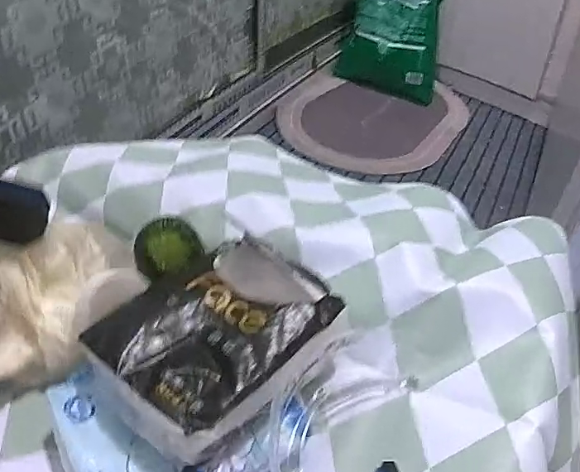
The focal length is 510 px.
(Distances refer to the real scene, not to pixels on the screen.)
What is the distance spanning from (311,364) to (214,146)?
0.182 meters

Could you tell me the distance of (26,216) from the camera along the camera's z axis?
158mm

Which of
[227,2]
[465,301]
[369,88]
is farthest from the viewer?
[369,88]

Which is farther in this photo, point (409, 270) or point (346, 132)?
point (346, 132)

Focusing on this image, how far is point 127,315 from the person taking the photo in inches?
6.10

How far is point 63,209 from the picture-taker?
0.237 meters

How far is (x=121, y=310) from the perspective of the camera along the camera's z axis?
0.156 m

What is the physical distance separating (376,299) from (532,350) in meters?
0.063

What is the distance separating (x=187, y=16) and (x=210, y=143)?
590 millimetres

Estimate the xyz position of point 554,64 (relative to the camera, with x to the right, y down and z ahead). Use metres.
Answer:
(0.665, -0.474, 1.133)

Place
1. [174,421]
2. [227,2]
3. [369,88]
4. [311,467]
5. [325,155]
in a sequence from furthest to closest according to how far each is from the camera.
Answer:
[369,88]
[325,155]
[227,2]
[311,467]
[174,421]

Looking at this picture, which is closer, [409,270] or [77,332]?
[77,332]

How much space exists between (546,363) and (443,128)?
108.8cm

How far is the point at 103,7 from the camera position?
2.062 feet

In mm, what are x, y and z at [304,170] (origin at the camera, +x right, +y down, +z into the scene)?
(9, -38, 295)

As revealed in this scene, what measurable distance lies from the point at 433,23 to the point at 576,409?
3.891 ft

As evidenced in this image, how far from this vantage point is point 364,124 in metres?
1.151

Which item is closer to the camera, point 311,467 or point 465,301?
point 311,467

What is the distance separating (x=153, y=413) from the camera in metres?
0.128

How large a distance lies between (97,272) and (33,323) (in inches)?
1.22

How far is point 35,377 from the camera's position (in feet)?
0.528

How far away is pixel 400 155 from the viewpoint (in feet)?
3.519

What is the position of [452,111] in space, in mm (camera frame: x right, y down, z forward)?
(413, -335, 1246)
